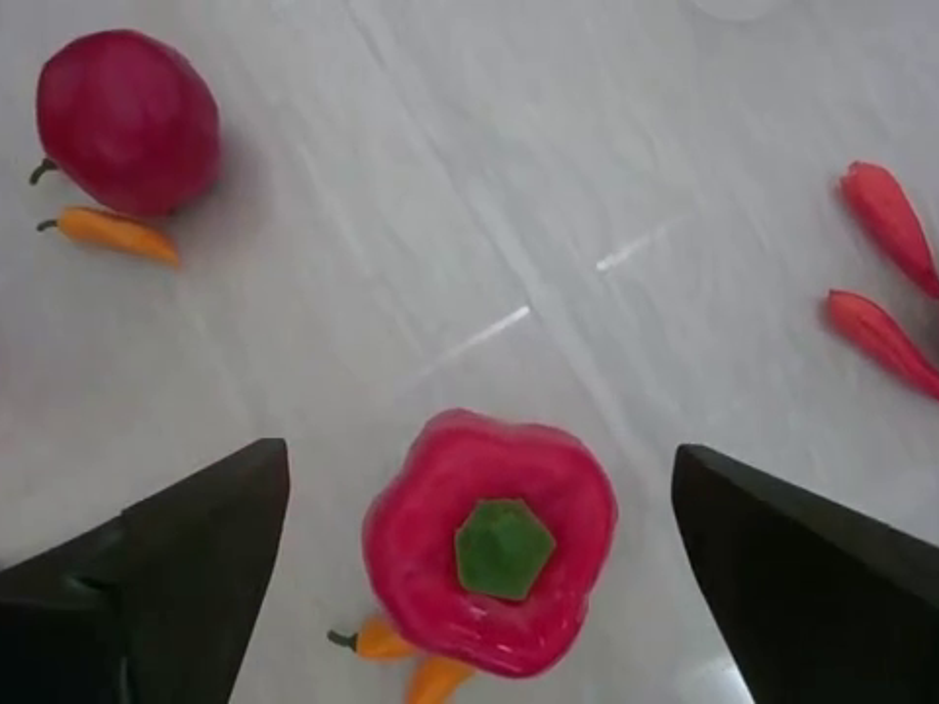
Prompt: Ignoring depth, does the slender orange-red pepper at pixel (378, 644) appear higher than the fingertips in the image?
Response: no

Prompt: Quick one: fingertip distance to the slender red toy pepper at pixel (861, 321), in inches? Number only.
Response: 7.7

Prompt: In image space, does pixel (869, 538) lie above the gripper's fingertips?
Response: no

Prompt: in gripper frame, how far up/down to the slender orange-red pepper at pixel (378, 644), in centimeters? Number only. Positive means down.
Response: 12.6

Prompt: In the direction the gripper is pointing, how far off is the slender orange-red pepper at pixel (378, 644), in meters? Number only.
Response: 0.086

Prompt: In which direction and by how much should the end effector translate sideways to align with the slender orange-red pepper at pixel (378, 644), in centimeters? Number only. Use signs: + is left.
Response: 3.0

